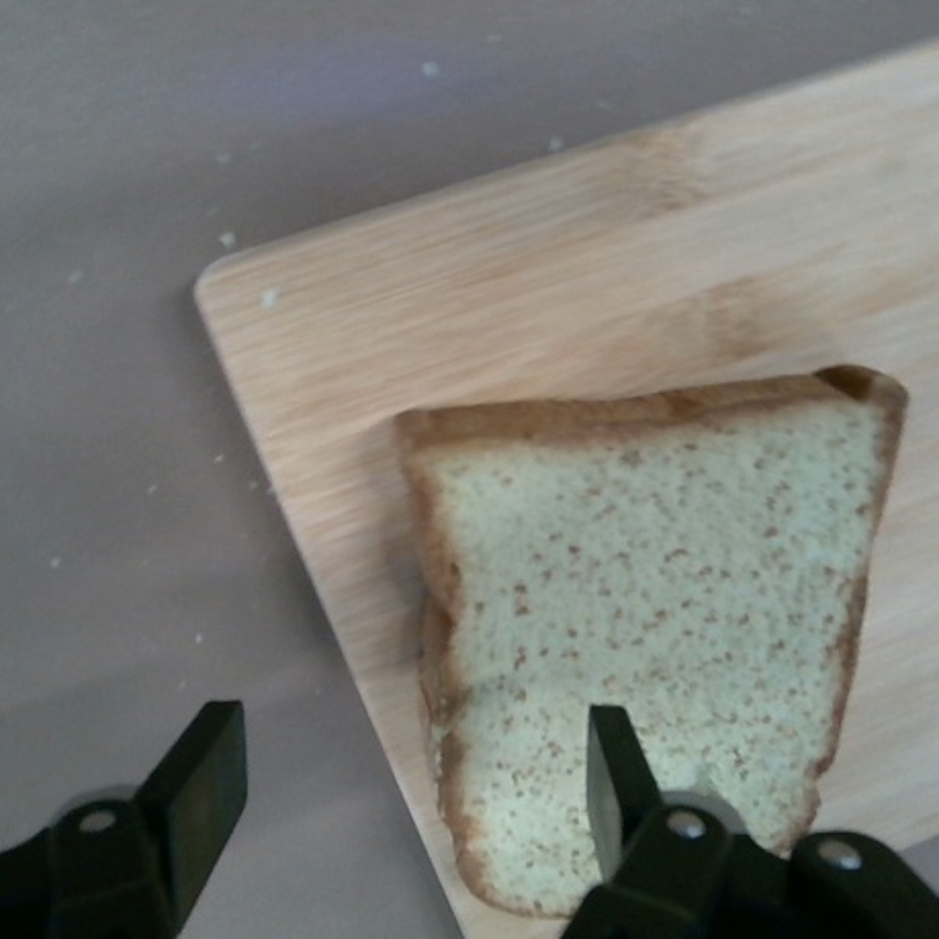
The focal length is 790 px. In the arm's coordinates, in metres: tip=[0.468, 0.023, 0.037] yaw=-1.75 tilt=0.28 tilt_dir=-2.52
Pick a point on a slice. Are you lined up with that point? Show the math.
Slice: pixel (657, 592)
Going straight down, the gripper lands at: (400, 653)
Offset right in the image ≈ 0.057 m
Offset up in the image ≈ 0.020 m
Image right, in the arm's axes = (cos(yaw), sin(yaw)) = (cos(-1.75), sin(-1.75)) = (-0.178, -0.984)
Image up, in the arm's axes = (-sin(yaw), cos(yaw)) = (0.984, -0.178)
Move = offset right × image right + offset up × image up = 0.057 × (-0.178, -0.984) + 0.020 × (0.984, -0.178) = (0.010, -0.060) m
Goal = tip + move = (0.468, 0.023) + (0.010, -0.060) = (0.478, -0.037) m
Length of the move = √(0.010² + (-0.060)²) = 0.061 m
Lined up (within 0.02 m)? 0.061 ≥ 0.02, so no
